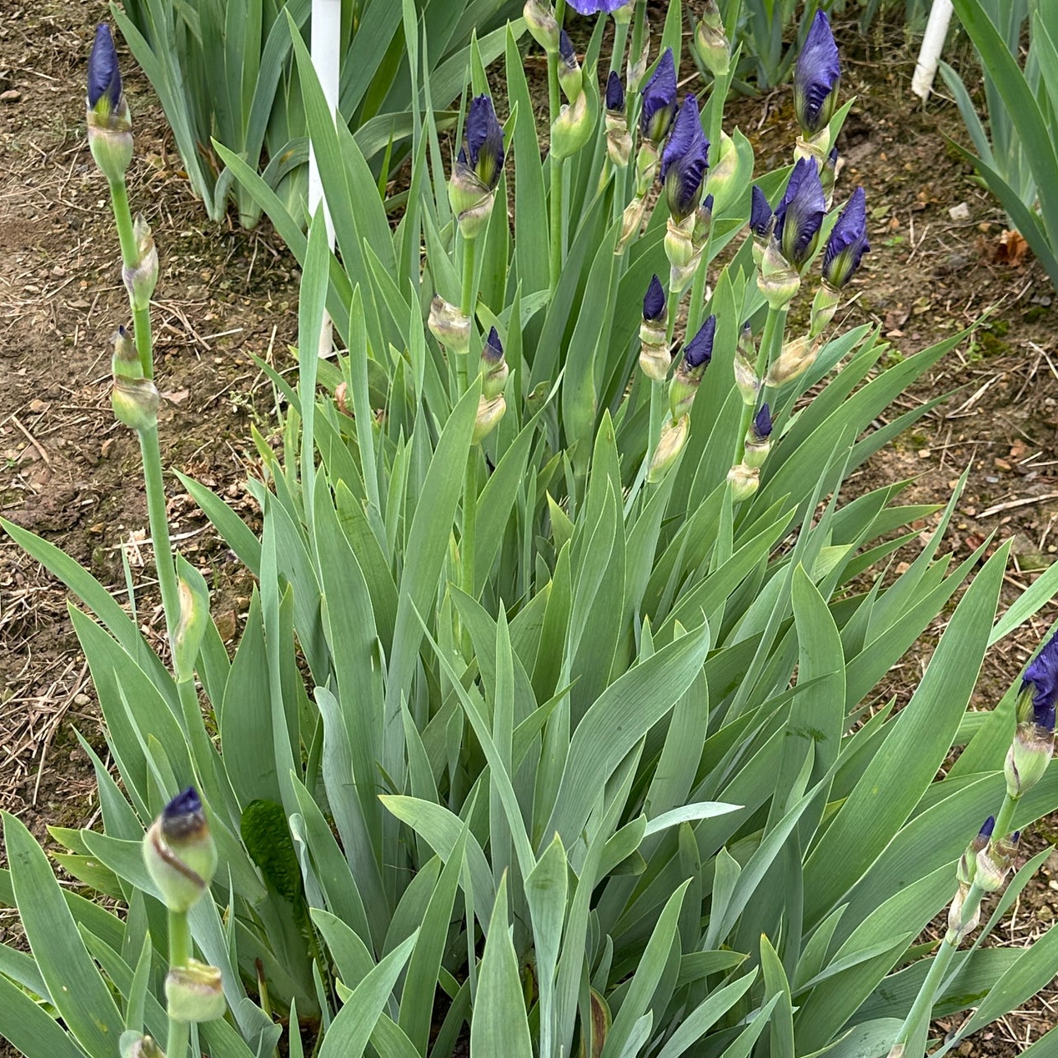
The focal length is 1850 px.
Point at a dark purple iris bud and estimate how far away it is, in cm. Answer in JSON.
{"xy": [684, 160], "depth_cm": 105.4}
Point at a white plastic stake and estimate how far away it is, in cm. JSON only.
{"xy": [326, 28], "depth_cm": 157.0}
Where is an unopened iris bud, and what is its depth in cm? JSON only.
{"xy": [1040, 710], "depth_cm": 82.7}
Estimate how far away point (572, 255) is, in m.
1.429
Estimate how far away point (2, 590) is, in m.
1.702
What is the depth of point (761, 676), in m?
1.194
